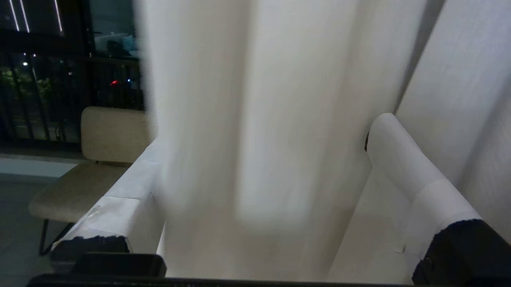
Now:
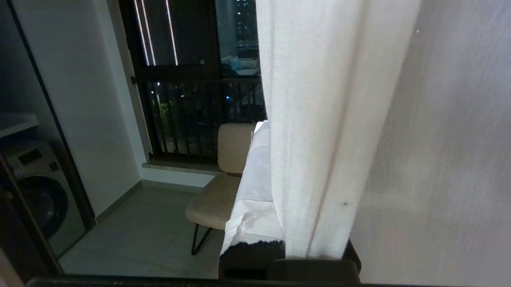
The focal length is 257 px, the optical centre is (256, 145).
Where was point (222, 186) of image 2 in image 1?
[84, 176]
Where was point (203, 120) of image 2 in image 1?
[66, 101]
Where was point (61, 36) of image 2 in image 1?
out of view
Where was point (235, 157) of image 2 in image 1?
[103, 144]
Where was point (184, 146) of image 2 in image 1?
[41, 130]
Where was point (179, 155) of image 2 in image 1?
[34, 141]
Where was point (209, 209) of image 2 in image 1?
[61, 201]
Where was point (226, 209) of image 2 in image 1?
[83, 200]
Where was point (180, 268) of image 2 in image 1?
[20, 273]
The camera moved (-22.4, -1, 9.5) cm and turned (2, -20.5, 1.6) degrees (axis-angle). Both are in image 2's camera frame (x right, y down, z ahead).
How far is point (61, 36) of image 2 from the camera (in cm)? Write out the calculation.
Match in image 1: out of view, so can't triangulate
Depth ≈ 171.3 cm
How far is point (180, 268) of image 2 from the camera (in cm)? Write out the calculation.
Match in image 1: (20, 273)
Lens distortion: small
Without the rotation = (20, 273) rotated by (-2, 20.5, -1.6) degrees = (152, 261)
Shift in x = 152 − 180 = -28 px
Pixels from centre = 152 − 256 = -104 px
Depth = (focal length × move right − pixels from centre × move ahead) ÷ shift = (257 × (-22.4) − (-104) × 9.5) ÷ (-28) = (-5756.8 − (-988)) ÷ (-28) = -4768.8 ÷ (-28) = 170.3 cm
